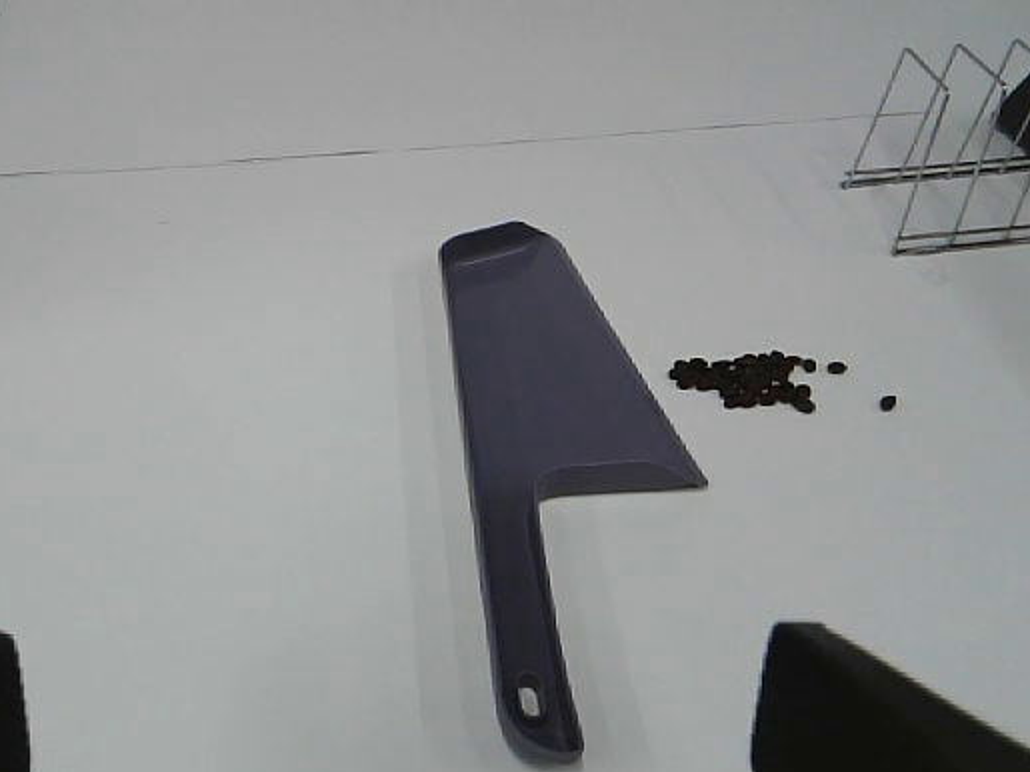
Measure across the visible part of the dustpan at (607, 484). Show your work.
Physical span: about 11.6 cm
Endpoints: (471, 501), (700, 473)
Span in pixels = sqrt((700 - 471)^2 + (501 - 473)^2) = 231 px
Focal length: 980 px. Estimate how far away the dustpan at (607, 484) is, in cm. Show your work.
Depth = focal length * physical span / span in pixels = 980 * 11.6 / 231 = 49.2 cm
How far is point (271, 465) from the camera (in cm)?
49.8
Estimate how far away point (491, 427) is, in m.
0.511
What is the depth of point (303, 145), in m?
0.699
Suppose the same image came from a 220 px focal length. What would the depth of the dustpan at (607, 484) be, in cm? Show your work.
Depth = focal length * physical span / span in pixels = 220 * 11.6 / 231 = 11.0 cm
